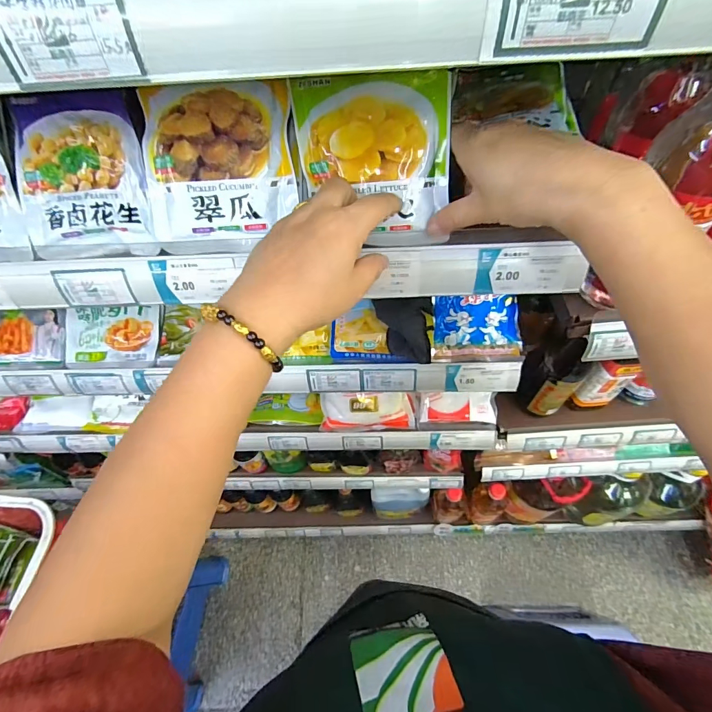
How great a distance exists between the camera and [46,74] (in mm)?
184

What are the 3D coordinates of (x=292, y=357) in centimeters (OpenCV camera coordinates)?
(-7.4, 0.1, 45.8)

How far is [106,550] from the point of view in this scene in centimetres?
18.7

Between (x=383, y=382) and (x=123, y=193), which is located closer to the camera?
(x=123, y=193)

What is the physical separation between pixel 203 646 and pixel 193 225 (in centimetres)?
128.1

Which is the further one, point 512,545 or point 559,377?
point 512,545

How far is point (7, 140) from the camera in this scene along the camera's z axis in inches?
11.68

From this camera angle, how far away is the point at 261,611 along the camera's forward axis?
3.846 feet

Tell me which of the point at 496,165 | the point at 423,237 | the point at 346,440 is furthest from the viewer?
the point at 346,440

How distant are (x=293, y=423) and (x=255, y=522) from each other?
25.90 inches

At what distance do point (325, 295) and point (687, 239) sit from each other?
190mm

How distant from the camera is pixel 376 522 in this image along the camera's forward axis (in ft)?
3.72

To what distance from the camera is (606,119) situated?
1.112ft

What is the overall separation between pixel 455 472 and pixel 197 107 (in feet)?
2.55

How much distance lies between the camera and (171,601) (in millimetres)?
216

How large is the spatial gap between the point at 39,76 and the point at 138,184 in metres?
0.12

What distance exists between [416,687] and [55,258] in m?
0.40

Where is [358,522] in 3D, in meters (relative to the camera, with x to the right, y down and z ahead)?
(0.007, 0.484, 1.153)

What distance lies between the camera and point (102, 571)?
0.613 ft

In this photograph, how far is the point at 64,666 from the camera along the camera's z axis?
176mm

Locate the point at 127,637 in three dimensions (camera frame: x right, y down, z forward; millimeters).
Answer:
(-113, 139, 196)

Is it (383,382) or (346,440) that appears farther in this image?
(346,440)

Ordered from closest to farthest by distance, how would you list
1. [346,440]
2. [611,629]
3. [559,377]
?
1. [559,377]
2. [346,440]
3. [611,629]
